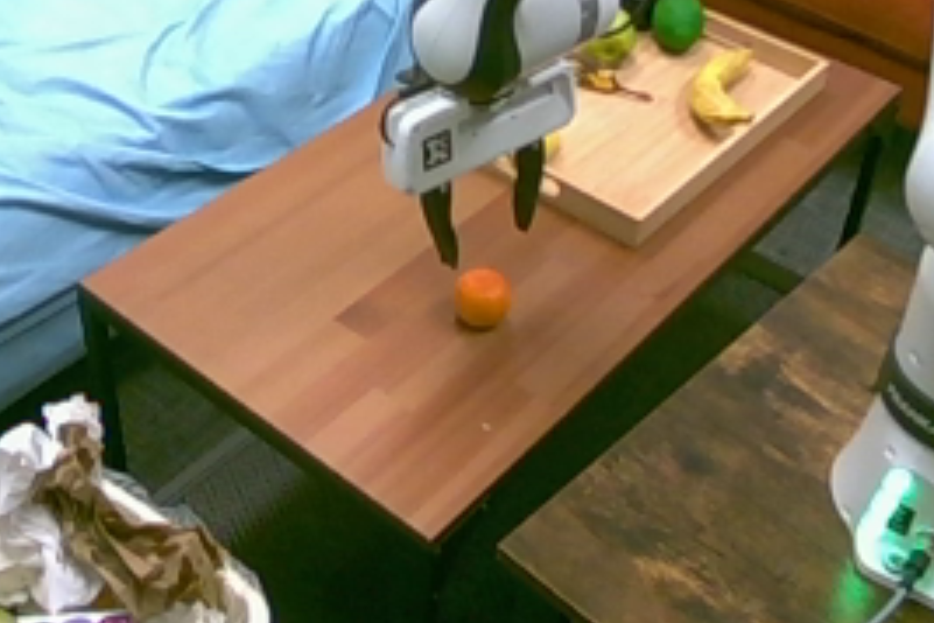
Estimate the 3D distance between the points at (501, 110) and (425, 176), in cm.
9.5
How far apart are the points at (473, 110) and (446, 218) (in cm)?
10.2
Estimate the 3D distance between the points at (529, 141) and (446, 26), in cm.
27.3
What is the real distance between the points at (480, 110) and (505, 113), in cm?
2.8
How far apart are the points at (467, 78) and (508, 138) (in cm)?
21.7
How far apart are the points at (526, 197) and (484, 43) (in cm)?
30.9
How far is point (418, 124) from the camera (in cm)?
116.4
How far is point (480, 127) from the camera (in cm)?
120.9
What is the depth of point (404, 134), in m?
1.162
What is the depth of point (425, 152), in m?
1.180
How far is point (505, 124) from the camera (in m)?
1.226
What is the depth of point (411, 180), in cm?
118.0
